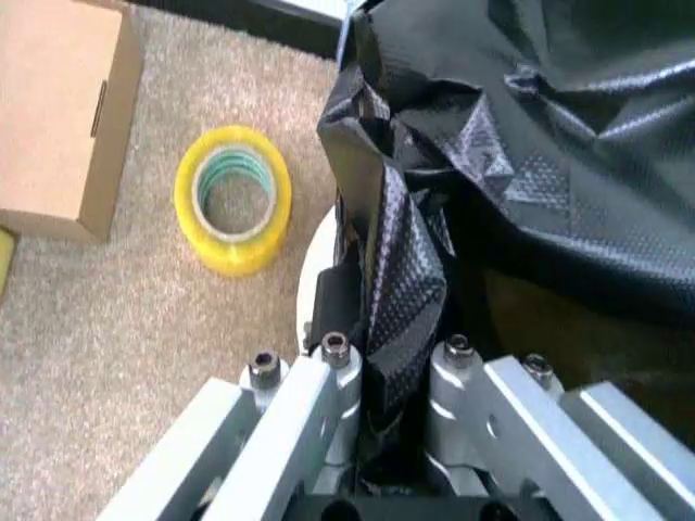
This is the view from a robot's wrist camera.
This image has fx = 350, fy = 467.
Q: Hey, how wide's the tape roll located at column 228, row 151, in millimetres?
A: 118
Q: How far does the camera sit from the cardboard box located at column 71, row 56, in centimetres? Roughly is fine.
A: 35
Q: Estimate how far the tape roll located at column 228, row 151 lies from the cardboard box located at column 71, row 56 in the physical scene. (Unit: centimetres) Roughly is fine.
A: 17
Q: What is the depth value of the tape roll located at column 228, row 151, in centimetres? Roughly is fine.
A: 39
